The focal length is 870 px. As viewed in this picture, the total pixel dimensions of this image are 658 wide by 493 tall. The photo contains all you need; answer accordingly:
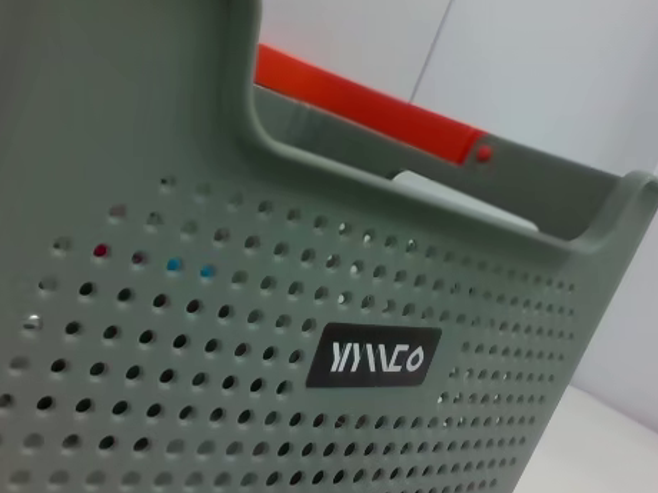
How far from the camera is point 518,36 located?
675 millimetres

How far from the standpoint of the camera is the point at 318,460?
0.281m

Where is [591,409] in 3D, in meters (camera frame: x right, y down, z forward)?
(0.254, 0.159, 0.856)

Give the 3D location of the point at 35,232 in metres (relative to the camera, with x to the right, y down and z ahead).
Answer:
(-0.065, -0.003, 0.193)

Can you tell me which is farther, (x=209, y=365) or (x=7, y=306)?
(x=209, y=365)

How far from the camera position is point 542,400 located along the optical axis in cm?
38.3

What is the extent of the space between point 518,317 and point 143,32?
19.8 cm

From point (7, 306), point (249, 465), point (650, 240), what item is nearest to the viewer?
point (7, 306)

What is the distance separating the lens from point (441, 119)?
1.679 feet

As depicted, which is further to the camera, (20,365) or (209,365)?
(209,365)

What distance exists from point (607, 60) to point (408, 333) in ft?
1.844

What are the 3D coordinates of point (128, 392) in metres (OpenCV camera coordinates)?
(-0.052, 0.038, 0.224)

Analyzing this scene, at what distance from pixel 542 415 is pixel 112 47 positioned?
0.895ft

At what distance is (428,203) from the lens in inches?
10.24

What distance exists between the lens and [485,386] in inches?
13.26

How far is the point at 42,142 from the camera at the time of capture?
0.611ft

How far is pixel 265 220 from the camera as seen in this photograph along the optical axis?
23.0 centimetres

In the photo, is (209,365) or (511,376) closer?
(209,365)

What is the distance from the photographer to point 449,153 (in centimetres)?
50.3

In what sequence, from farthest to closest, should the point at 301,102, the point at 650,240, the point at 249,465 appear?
the point at 650,240 > the point at 301,102 > the point at 249,465

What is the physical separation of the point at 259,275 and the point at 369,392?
0.071 meters

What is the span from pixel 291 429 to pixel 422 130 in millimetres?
287

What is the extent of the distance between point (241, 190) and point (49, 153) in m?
0.051
